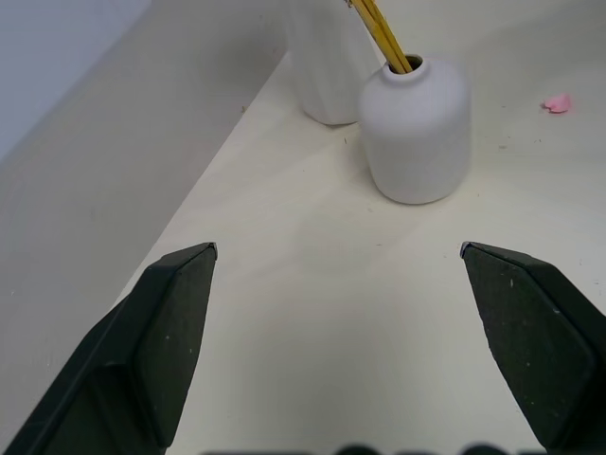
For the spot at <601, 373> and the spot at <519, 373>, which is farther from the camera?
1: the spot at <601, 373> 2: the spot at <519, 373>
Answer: 2
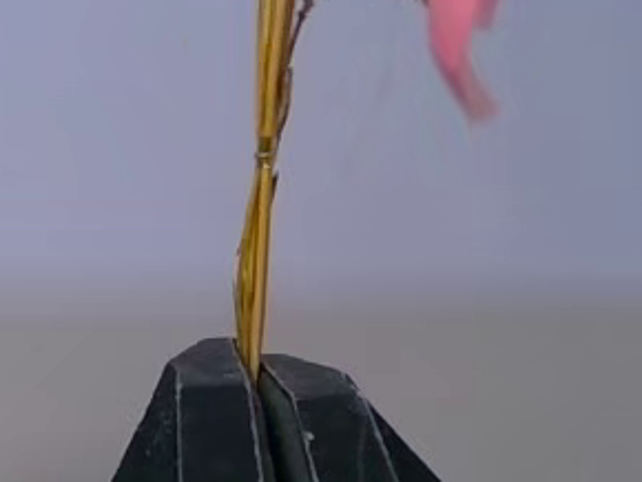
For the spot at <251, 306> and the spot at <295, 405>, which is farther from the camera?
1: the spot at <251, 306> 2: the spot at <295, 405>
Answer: 1
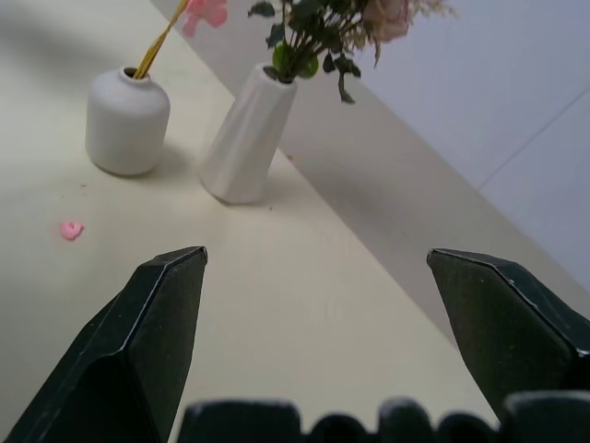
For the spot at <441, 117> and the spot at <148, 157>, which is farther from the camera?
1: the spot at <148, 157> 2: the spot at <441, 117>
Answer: 2
